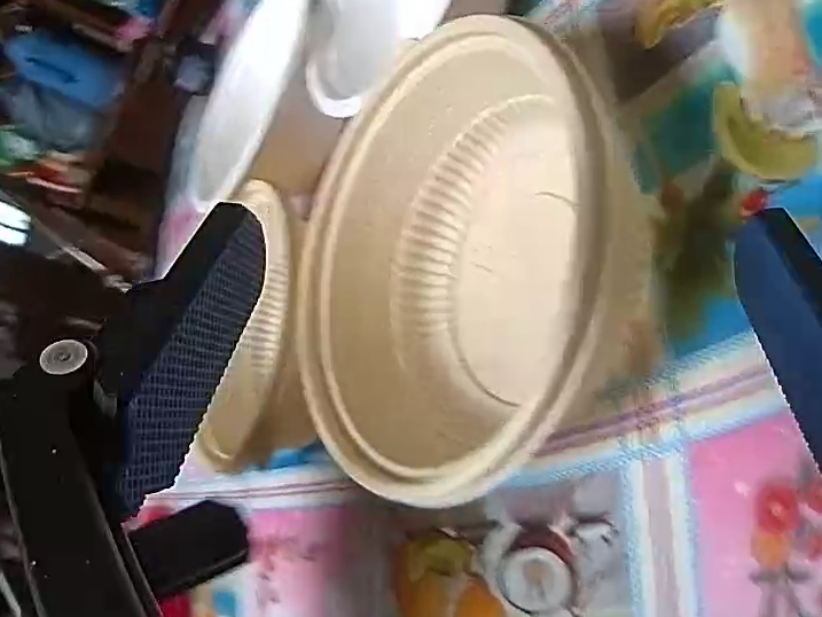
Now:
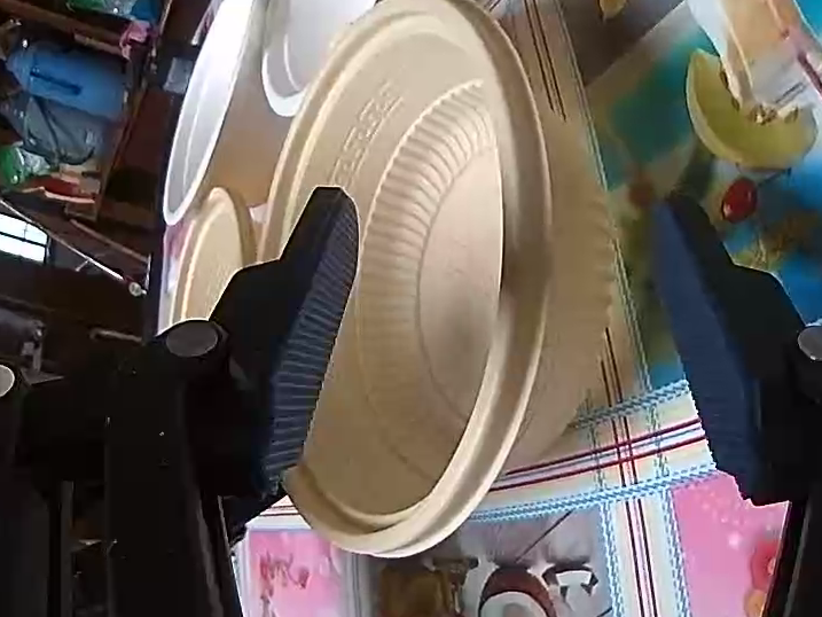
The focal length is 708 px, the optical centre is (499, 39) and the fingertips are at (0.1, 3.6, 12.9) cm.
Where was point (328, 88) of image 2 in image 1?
[389, 94]
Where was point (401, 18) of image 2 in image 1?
[471, 37]
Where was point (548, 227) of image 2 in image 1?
[605, 227]
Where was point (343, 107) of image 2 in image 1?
[401, 112]
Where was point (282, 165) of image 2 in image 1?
[338, 162]
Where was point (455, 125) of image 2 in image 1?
[499, 134]
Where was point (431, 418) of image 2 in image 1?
[463, 386]
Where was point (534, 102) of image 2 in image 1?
[600, 120]
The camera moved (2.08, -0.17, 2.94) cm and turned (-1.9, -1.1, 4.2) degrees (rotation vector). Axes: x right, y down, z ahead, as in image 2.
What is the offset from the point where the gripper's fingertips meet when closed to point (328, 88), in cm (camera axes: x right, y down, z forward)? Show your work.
In image 1: (389, 94)
Lens distortion: small
Without the rotation = (389, 94) rotated by (1.9, 1.1, -4.2) degrees = (407, 78)
Parallax in x = 407 − 328 = 79 px
Pixels from centre = 407 − 499 = -92 px
Depth = (focal length × move right − pixels from centre × move ahead) ÷ parallax = (708 × 2.08 − (-92) × 2.94) ÷ 79 = (1472.64 − (-270.48)) ÷ 79 = 1743.12 ÷ 79 = 22.1 cm
Right of the camera = (x − centre x) × depth ÷ focal length = (328 − 499) × 22.1 ÷ 708 = -5.3 cm
Down from the camera = (y − centre y) × depth ÷ focal length = (88 − 39) × 22.1 ÷ 708 = 1.5 cm
From the fingertips = (right, down, depth) − fingertips = (-5.3, 1.5, 22.1) − (0.1, 3.6, 12.9) = (-5.4, -2.1, 9.2) cm
Is that point where the fingertips would close? no
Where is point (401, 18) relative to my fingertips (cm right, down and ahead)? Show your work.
In image 1: (471, 37)
Lens distortion: small
Without the rotation = (471, 37) rotated by (1.9, 1.1, -4.2) degrees = (484, 15)
Parallax in x = 484 − 401 = 83 px
Pixels from centre = 484 − 499 = -15 px
Depth = (focal length × move right − pixels from centre × move ahead) ÷ parallax = (708 × 2.08 − (-15) × 2.94) ÷ 83 = (1472.64 − (-44.1)) ÷ 83 = 1516.74 ÷ 83 = 18.3 cm
Right of the camera = (x − centre x) × depth ÷ focal length = (401 − 499) × 18.3 ÷ 708 = -2.5 cm
Down from the camera = (y − centre y) × depth ÷ focal length = (18 − 39) × 18.3 ÷ 708 = -0.5 cm
From the fingertips = (right, down, depth) − fingertips = (-2.5, -0.5, 18.3) − (0.1, 3.6, 12.9) = (-2.6, -4.1, 5.4) cm
Is that point where the fingertips would close? no
